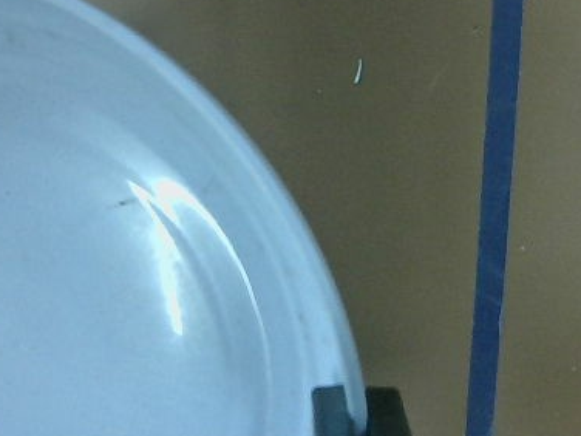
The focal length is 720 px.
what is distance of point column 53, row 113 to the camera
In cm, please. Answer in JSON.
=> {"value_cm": 17.3}
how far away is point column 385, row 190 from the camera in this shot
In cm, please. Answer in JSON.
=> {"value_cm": 25.6}
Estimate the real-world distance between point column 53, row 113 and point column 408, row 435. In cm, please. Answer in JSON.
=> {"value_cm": 10.9}
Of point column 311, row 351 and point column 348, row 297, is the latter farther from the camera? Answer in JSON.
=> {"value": true}
